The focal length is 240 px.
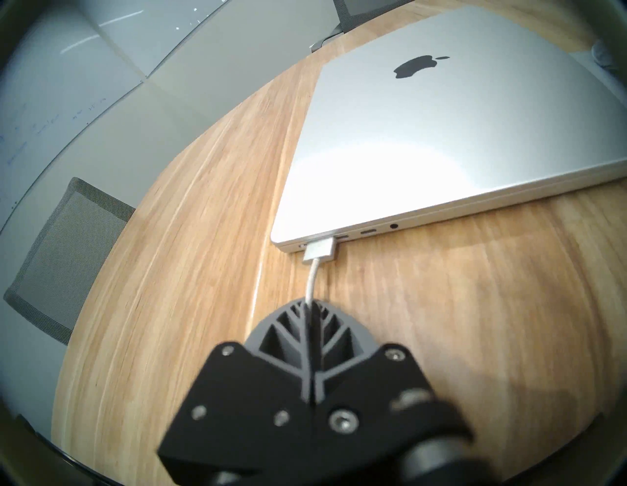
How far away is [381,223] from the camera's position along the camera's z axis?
0.372 ft

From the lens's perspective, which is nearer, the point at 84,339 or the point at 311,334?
the point at 311,334

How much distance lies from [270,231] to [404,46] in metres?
0.23

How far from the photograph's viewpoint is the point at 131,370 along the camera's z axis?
0.18 metres

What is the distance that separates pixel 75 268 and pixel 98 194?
24.7 cm

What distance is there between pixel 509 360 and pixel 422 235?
0.209 ft

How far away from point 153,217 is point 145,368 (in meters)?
0.31

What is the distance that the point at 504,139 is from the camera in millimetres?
96

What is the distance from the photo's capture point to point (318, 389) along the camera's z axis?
63 millimetres

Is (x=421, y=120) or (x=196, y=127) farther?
(x=196, y=127)

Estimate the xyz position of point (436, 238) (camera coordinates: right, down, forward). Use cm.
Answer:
(5.9, 0.0, 10.8)

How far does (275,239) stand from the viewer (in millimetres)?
144

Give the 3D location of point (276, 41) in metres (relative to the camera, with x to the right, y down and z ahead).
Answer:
(-0.280, -1.630, 1.776)

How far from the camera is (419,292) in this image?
0.323ft

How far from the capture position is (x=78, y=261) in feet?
1.91

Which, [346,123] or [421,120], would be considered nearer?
[421,120]

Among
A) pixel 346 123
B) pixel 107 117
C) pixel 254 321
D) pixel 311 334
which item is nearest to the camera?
pixel 311 334

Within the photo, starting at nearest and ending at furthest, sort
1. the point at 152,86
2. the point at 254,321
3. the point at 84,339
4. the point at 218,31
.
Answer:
1. the point at 254,321
2. the point at 84,339
3. the point at 218,31
4. the point at 152,86

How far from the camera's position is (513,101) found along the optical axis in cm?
10.5

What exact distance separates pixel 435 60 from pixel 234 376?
244 mm

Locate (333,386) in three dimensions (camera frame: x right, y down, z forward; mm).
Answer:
(7, 43, 66)

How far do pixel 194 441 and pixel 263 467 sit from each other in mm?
17

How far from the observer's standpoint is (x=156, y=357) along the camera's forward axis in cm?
17.0
